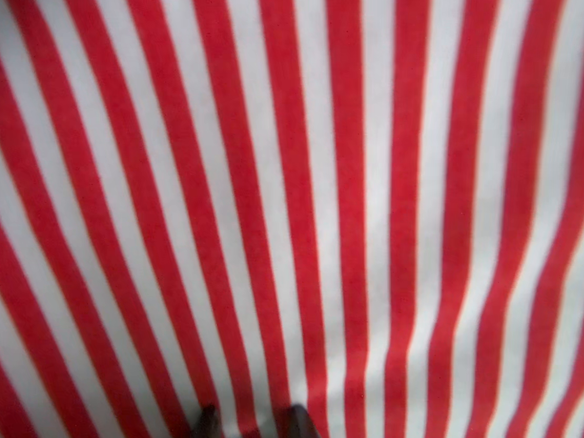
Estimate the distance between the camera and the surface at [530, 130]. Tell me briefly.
Looks like 8 cm.
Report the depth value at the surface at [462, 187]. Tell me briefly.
About 8 cm.
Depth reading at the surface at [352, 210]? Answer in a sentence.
It's 8 cm away.
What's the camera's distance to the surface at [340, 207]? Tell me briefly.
8 cm from the camera.
